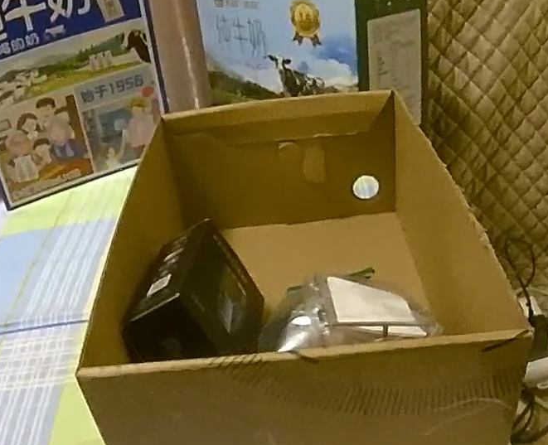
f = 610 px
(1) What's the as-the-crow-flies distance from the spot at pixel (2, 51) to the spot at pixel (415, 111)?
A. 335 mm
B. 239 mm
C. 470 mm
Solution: C
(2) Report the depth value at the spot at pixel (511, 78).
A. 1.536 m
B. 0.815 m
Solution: B
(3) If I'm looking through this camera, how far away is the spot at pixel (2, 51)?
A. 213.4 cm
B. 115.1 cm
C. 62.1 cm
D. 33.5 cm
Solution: C
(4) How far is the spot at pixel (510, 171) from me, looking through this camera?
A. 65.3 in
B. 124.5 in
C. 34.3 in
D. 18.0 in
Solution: C
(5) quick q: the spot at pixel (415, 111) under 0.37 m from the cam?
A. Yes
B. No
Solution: B
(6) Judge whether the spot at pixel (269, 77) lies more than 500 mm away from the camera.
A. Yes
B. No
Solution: A
